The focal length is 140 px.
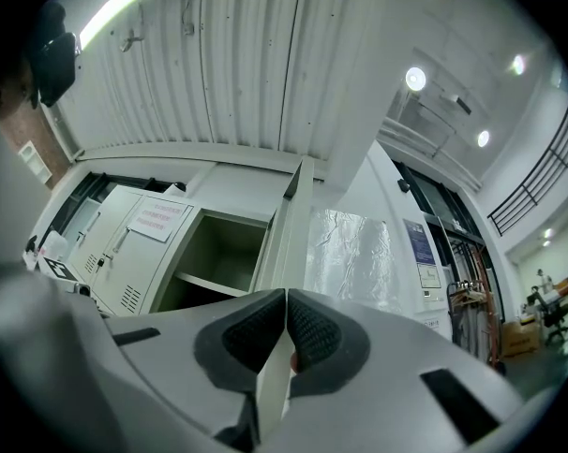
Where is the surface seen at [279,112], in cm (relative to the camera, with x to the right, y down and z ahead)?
(-4.1, -97.2, 101.1)

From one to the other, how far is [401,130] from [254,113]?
3374 millimetres

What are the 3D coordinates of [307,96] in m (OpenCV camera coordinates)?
(0.184, -1.028, 0.871)

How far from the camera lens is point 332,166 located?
1100mm

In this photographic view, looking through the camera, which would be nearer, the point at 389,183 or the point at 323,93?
the point at 323,93

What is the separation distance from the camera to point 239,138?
1269 millimetres

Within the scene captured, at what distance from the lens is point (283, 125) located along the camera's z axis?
1.100 m

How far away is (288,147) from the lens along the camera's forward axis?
50.46 inches

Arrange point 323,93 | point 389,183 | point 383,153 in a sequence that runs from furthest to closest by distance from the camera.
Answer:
point 383,153 > point 389,183 > point 323,93

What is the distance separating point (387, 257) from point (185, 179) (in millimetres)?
1914

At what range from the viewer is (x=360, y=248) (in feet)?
1.499

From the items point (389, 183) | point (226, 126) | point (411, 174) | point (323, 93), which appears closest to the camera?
point (323, 93)

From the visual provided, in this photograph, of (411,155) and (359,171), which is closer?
(359,171)

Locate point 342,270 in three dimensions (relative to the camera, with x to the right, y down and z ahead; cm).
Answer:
(17.9, 13.8, 40.7)

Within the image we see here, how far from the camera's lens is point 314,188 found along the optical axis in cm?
124.4

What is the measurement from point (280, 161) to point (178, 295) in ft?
4.025

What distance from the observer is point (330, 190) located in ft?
4.128

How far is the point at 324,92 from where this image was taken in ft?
2.656

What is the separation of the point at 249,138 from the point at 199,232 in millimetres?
1190

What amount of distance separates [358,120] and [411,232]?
1.101 m

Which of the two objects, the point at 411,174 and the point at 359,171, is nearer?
the point at 359,171

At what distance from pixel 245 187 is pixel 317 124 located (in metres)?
0.837

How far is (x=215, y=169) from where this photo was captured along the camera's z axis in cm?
127.9
